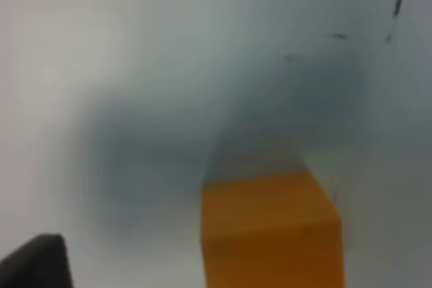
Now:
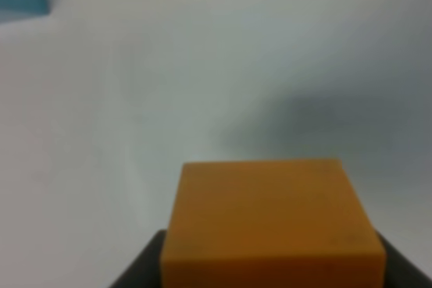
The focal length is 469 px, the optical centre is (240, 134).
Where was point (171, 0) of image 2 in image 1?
out of view
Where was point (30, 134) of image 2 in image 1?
out of view
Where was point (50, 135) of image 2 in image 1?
out of view
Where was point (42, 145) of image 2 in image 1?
out of view
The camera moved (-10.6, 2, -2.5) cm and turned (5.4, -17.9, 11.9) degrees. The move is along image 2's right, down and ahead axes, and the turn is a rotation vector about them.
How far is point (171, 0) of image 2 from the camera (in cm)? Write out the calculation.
Same point in image 1: out of view, so can't triangulate
Depth by eye: about 20.7 cm
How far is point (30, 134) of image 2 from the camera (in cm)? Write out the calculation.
Same point in image 1: out of view, so can't triangulate
Depth by eye: about 23.0 cm
